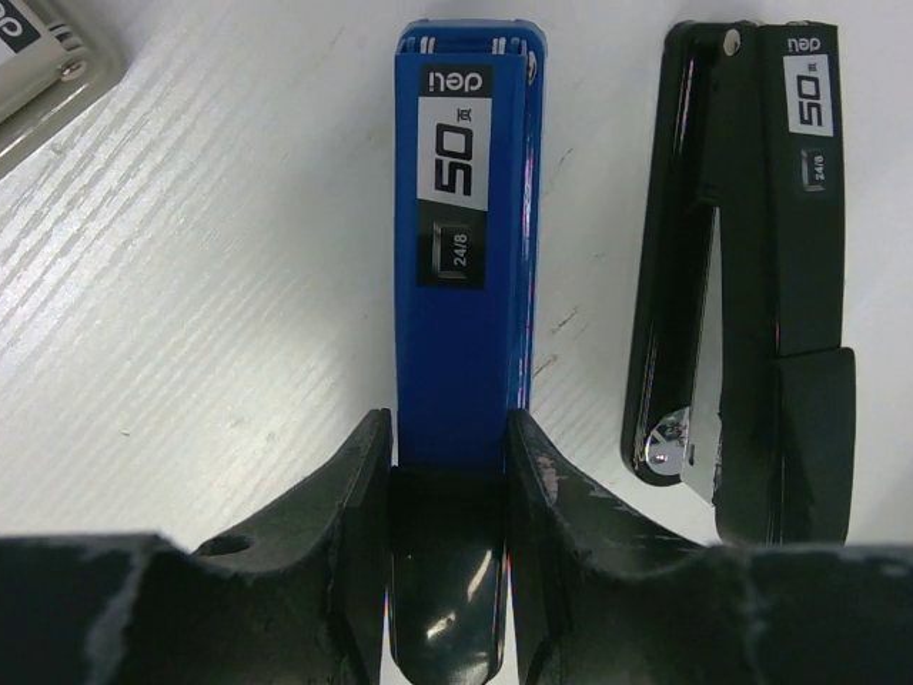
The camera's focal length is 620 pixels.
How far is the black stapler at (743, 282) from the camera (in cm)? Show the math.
Real span ≈ 5.6 cm
Edges: (639, 282), (843, 282)
Apparent span = 843 − 639 = 204 px
Depth = focal length × real span / apparent span = 620 × 5.6 / 204 = 17.0 cm
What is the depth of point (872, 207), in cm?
21.3
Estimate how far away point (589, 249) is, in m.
0.19
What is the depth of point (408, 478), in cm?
13.0
